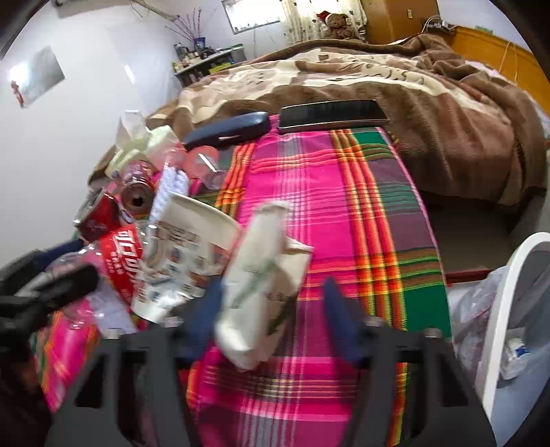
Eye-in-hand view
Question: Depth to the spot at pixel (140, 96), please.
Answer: I'd say 1.360 metres.

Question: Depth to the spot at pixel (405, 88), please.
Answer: I'd say 0.361 metres.

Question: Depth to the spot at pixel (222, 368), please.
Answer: I'd say 0.112 metres.

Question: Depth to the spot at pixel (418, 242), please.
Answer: I'd say 0.126 metres.

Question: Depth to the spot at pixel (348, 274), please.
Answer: I'd say 0.130 metres.

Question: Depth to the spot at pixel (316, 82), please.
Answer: I'd say 0.502 metres.

